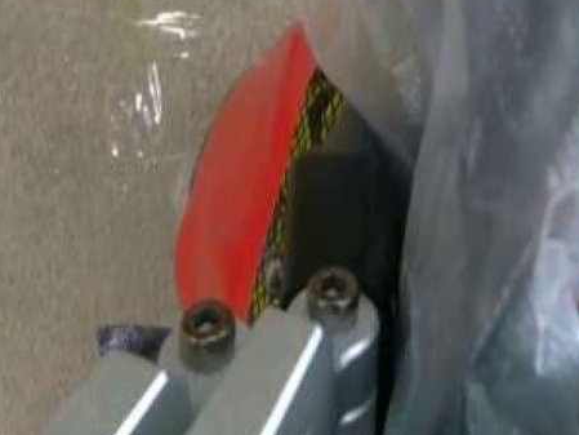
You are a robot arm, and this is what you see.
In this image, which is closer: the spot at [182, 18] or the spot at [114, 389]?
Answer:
the spot at [114, 389]
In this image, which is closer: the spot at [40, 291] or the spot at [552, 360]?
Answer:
the spot at [552, 360]
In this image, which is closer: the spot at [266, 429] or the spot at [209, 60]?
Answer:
the spot at [266, 429]
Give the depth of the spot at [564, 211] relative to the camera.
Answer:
8.4 centimetres
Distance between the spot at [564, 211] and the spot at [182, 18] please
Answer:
37.8 centimetres
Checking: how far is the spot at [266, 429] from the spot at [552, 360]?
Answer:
4.0 centimetres
